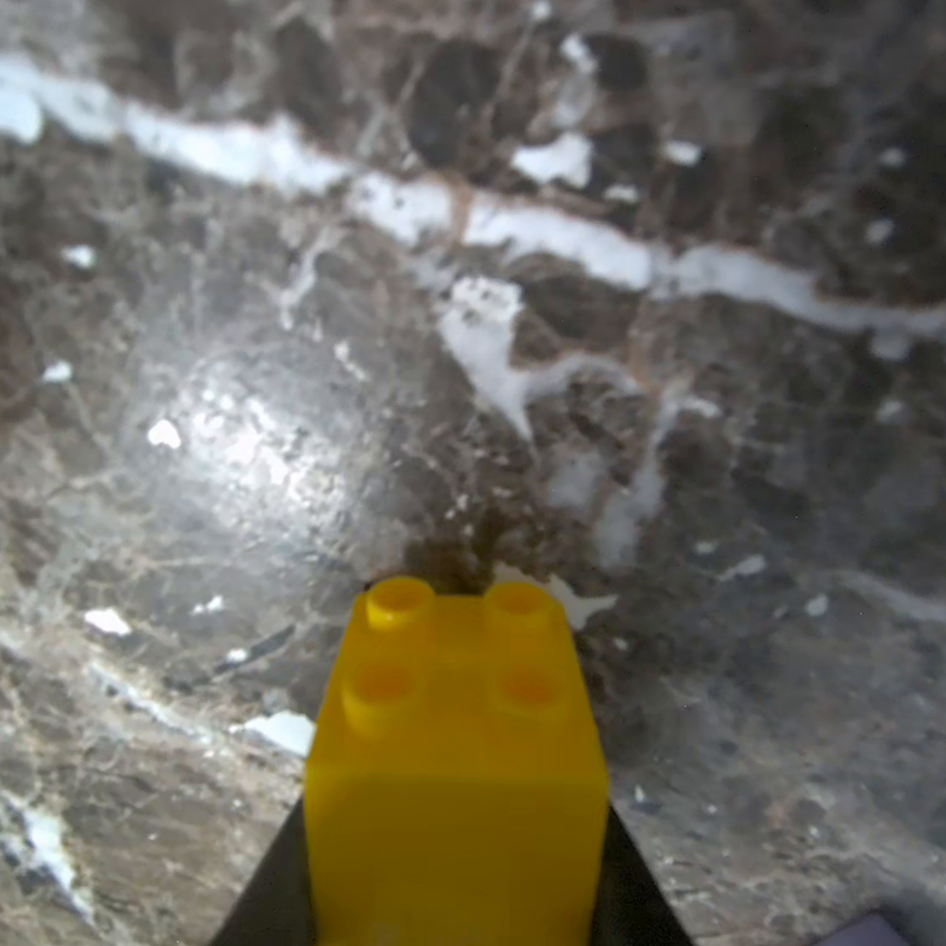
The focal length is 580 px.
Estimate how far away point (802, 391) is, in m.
0.076
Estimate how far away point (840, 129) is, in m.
0.067
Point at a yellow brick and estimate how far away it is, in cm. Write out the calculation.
Position in the image: (455, 766)
Edge pixels: (306, 763), (604, 763)
Size in pixels = 604 - 306 = 298 px
Actual size ≈ 3.2 cm
Distance = focal length · actual size / size in pixels = 580 · 3.2 / 298 = 6.2 cm
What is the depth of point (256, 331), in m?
0.079
